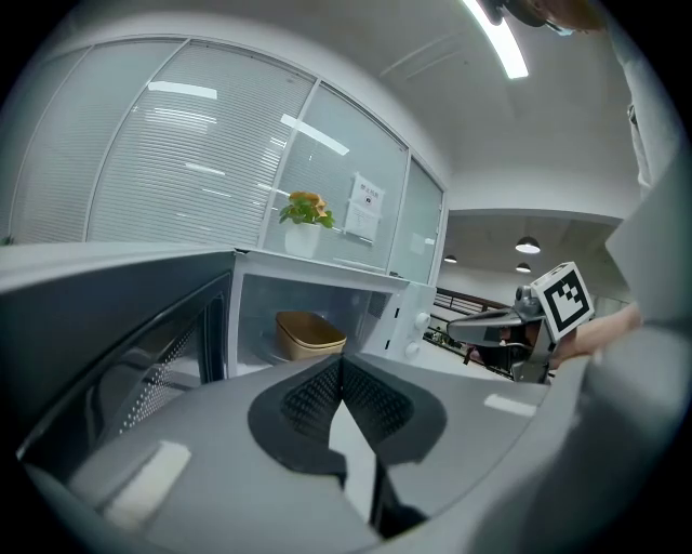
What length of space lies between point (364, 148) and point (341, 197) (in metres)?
0.517

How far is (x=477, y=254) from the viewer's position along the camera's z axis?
378.0 cm

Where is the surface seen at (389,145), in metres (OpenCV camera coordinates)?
(0.443, -1.216, 1.272)

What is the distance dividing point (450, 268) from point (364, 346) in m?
5.151

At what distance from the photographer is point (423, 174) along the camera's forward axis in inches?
64.50

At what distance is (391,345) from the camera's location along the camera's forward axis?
0.355 m

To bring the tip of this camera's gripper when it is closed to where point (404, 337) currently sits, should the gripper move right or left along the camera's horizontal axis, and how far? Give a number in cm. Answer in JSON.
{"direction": "right", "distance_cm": 13.5}

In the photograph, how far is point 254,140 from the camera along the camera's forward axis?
0.713 metres

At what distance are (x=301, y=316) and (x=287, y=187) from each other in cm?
82.3

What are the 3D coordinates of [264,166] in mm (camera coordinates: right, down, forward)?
(-449, -621, 782)

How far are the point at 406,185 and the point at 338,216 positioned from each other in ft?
2.858

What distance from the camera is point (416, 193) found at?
63.04 inches

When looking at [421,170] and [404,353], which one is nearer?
[404,353]

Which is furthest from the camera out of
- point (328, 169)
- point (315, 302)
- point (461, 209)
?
point (461, 209)

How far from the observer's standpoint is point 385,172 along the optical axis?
1288 mm

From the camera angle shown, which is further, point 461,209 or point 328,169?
point 461,209

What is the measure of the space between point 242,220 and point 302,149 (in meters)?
0.587

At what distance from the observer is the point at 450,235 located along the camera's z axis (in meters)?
4.447

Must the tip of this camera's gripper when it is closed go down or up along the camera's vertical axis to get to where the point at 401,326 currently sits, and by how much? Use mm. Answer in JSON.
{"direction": "down", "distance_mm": 65}

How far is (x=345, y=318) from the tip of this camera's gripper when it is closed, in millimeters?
351

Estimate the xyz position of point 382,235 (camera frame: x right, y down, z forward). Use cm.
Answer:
(34.3, -34.0, 137.7)

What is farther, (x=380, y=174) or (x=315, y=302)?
(x=380, y=174)

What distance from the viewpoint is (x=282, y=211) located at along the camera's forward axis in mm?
293

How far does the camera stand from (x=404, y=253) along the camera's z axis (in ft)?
5.350

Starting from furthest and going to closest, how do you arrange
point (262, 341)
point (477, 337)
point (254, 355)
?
1. point (262, 341)
2. point (254, 355)
3. point (477, 337)

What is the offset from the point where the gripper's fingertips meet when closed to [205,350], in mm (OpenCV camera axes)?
(-146, 23, 17)

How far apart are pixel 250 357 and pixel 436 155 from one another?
2.695 meters
